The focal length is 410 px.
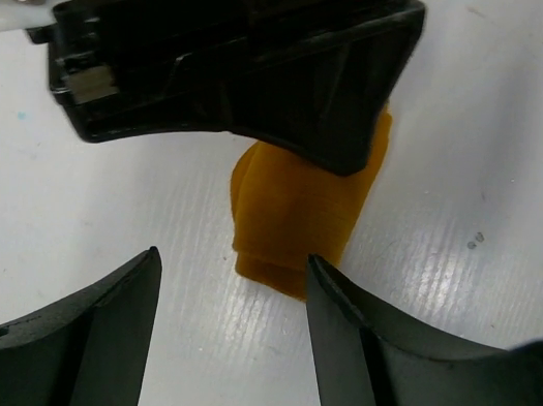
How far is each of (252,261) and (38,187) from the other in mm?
157

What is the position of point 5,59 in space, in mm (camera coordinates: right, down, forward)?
(-169, -91, 247)

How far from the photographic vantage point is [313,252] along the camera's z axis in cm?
17.2

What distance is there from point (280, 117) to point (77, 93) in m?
0.07

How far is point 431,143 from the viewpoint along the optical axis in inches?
8.00

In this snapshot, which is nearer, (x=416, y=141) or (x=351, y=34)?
(x=351, y=34)

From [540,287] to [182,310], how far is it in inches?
7.16

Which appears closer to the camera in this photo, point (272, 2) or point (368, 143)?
point (272, 2)

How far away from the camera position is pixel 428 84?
203 millimetres

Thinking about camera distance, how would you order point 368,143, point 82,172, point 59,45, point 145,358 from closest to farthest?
point 59,45, point 145,358, point 368,143, point 82,172

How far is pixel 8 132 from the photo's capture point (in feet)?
0.81

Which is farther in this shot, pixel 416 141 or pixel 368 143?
pixel 416 141

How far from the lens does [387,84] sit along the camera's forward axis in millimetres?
139

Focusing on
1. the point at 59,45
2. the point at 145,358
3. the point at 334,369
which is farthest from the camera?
the point at 145,358

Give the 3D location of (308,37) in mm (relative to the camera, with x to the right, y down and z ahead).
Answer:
(10, -43, 107)

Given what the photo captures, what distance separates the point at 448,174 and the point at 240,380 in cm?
15.5

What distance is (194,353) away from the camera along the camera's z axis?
22.8cm

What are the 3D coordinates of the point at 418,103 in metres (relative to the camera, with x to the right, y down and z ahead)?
(0.072, -0.049, 0.204)

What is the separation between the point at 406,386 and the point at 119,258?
0.691 ft

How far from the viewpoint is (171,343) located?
230 mm

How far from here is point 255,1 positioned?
9.1 centimetres

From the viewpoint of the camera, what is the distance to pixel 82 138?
0.338 feet

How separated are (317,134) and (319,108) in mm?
12
